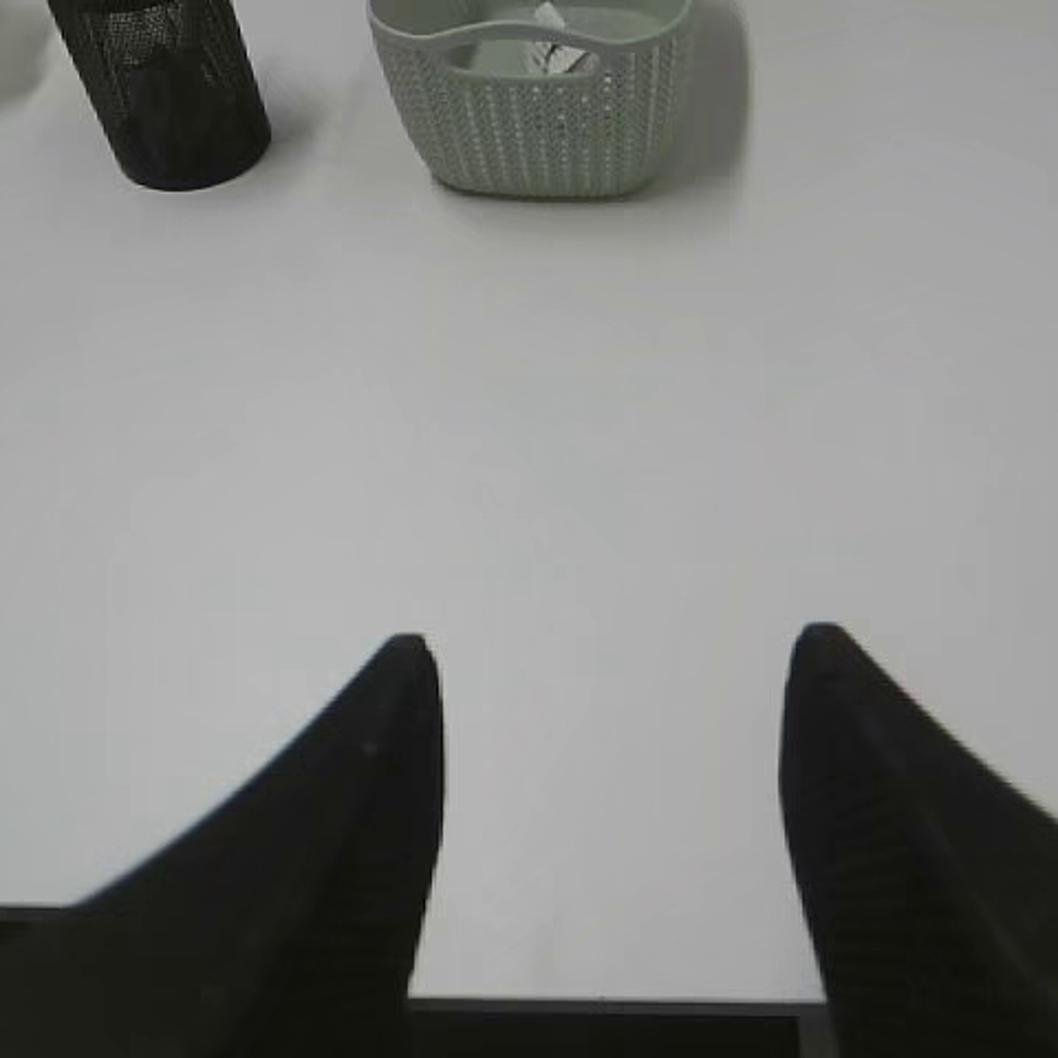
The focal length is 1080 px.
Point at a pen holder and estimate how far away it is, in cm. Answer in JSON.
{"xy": [164, 91], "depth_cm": 50.6}
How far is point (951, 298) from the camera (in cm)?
47.7
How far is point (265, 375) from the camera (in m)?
0.460
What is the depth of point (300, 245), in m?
0.512
